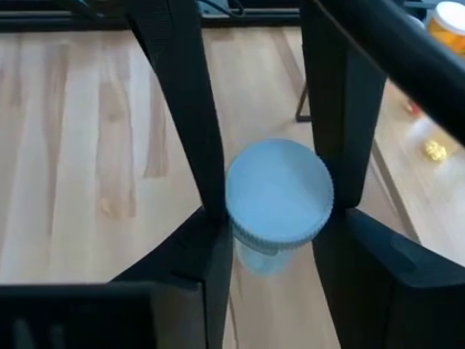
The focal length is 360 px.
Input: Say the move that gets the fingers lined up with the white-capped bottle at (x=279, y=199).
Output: Left: 3 mm and up: 15 mm.
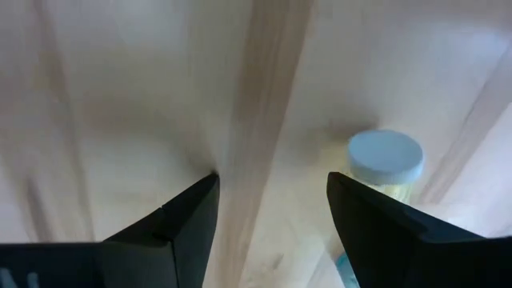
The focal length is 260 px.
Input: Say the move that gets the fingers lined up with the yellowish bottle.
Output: Right: 35 mm and up: 17 mm.
